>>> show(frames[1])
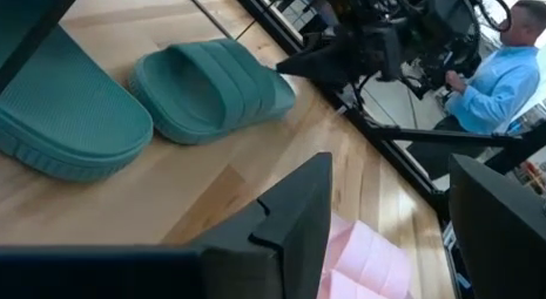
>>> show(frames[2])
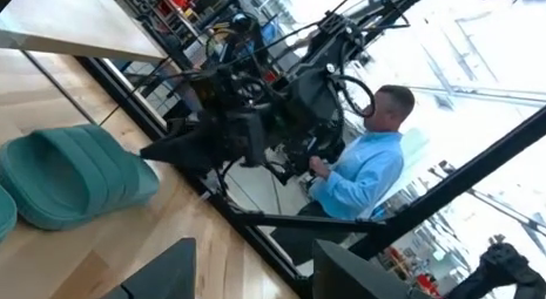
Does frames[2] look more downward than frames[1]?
no

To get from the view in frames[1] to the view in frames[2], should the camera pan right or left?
right

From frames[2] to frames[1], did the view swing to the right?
no

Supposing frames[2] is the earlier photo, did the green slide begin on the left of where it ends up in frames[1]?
yes

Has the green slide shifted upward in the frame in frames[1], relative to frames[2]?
yes

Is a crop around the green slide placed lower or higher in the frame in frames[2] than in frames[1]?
lower

